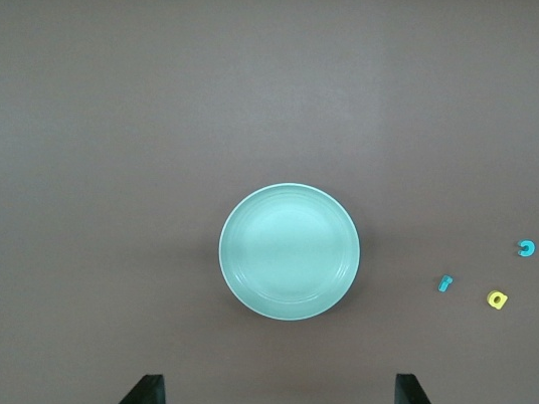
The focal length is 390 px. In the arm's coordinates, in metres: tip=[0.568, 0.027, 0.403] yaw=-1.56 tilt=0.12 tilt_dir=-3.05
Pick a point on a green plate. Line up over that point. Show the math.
Green plate: at (290, 251)
Going straight down, the gripper lands at: (295, 220)
Offset right in the picture ≈ -0.010 m
Offset up in the picture ≈ -0.047 m
Picture right, in the arm's axes = (cos(yaw), sin(yaw)) = (cos(-1.56), sin(-1.56)) = (0.011, -1.000)
Picture up, in the arm's axes = (-sin(yaw), cos(yaw)) = (1.000, 0.011)
Move = offset right * picture right + offset up * picture up = -0.010 * (0.011, -1.000) + (-0.047) * (1.000, 0.011) = (-0.047, 0.009) m
New position = tip + move = (0.568, 0.027) + (-0.047, 0.009) = (0.521, 0.036) m
Length of the move = sqrt((-0.047)^2 + 0.009^2) = 0.048 m
Lined up already (within 0.02 m)? 0.048 >= 0.02, so no
